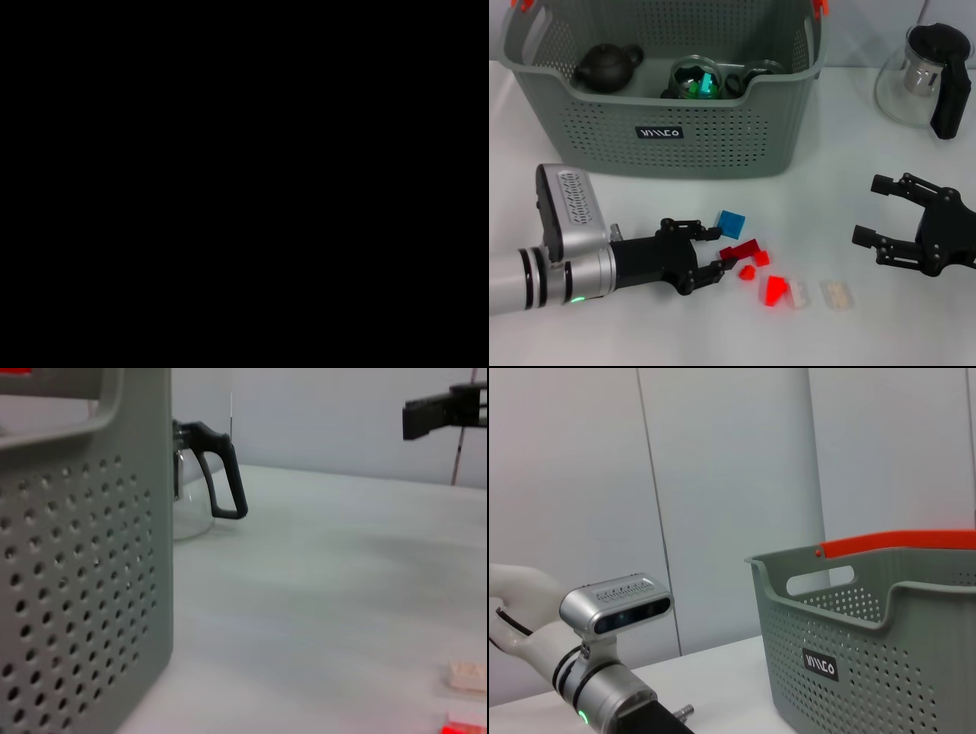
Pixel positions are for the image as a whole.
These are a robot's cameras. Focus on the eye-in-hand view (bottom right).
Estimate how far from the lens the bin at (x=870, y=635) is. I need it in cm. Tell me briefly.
About 35.9 centimetres from the camera.
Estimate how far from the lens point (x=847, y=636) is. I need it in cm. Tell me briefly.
About 38.6 centimetres from the camera.
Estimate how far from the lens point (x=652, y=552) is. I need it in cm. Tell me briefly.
About 85.8 centimetres from the camera.
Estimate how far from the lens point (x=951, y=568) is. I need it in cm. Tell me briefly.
About 58.7 centimetres from the camera.
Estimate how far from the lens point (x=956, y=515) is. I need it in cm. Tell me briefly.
About 62.2 centimetres from the camera.
